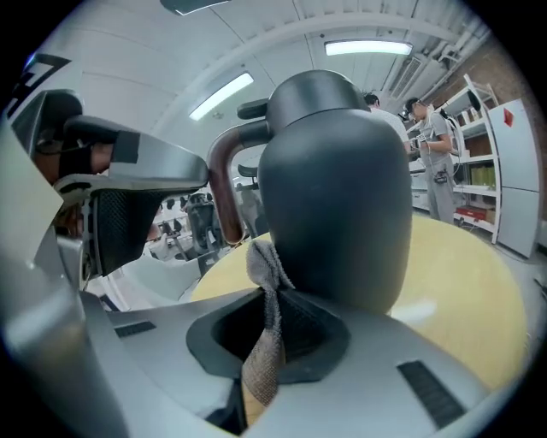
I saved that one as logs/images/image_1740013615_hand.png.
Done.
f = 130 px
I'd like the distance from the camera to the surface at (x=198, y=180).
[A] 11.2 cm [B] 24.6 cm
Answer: [A]
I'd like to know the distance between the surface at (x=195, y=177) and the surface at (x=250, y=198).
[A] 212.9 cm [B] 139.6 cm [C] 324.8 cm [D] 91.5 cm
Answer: [D]
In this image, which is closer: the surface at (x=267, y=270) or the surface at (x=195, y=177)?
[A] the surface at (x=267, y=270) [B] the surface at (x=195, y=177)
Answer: [A]
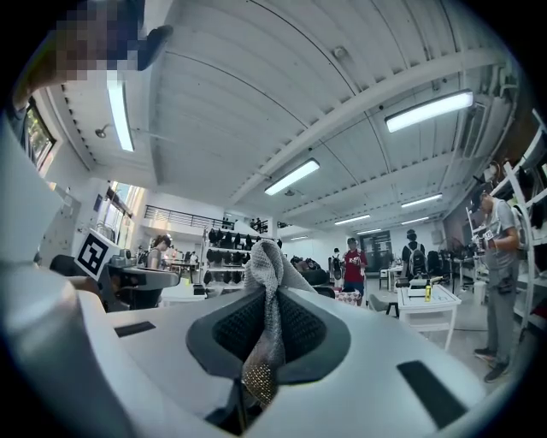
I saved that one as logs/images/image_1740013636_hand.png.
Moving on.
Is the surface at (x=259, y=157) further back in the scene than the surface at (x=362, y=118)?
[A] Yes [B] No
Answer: [A]
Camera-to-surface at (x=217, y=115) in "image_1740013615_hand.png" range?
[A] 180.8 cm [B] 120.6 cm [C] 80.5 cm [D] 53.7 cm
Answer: [A]
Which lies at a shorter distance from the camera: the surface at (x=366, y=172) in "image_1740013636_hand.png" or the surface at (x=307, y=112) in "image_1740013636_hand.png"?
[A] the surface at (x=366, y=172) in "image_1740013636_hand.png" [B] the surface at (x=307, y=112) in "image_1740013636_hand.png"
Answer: [B]
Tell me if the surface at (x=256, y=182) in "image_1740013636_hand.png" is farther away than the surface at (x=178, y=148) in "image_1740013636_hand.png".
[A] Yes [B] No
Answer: [A]
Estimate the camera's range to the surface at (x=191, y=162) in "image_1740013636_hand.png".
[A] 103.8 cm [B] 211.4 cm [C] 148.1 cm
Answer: [B]
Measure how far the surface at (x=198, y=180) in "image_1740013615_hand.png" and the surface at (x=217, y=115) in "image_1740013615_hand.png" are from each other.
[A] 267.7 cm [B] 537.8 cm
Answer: [A]
